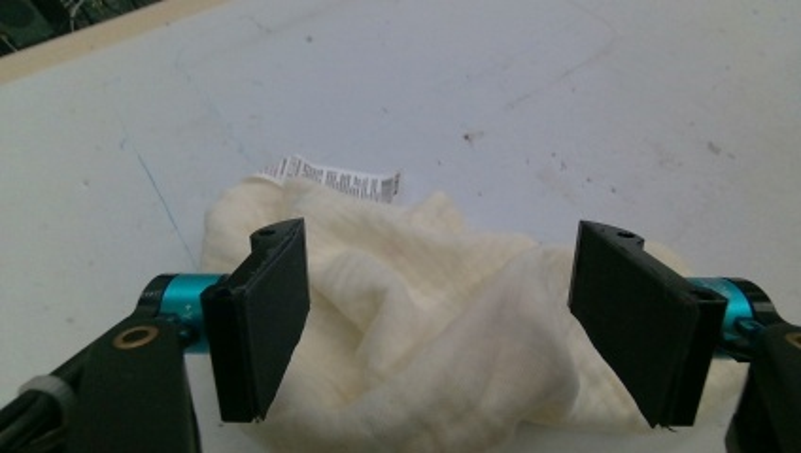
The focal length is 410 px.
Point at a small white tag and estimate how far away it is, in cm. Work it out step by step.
Position in the image: (369, 185)
Opposite edges: (266, 166), (397, 188)
Apparent size = sqrt((397 - 266)**2 + (188 - 166)**2) = 133 px
Real size ~ 7.9 cm
Distance from the camera = focal length * real size / apparent size = 410 * 7.9 / 133 = 24.4 cm
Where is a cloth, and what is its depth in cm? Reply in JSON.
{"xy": [446, 353], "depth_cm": 12.2}
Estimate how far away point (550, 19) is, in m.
0.319
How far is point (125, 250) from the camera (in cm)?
21.2
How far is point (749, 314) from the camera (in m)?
0.072
